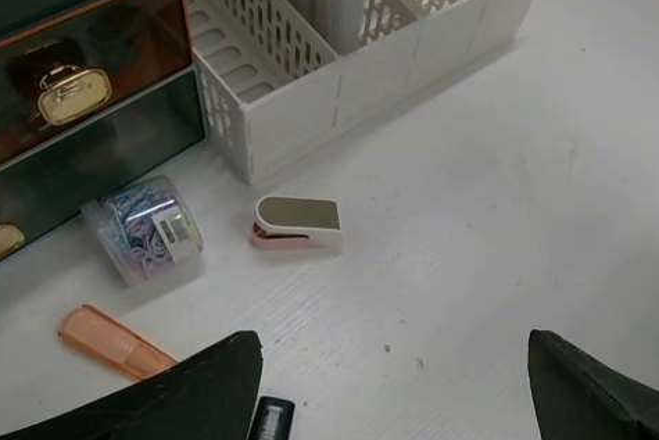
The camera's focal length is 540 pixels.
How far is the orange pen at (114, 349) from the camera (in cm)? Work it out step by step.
Physical size ~ 2.5 cm
Edge pixels: (106, 364), (127, 328)
Size in the image = sqrt((127 - 106)**2 + (364 - 328)**2) = 42 px
Distance from the camera = focal length * physical size / size in the image = 540 * 2.5 / 42 = 32.1 cm
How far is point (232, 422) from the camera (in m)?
0.127
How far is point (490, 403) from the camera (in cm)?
39.8
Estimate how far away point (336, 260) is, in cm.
41.5
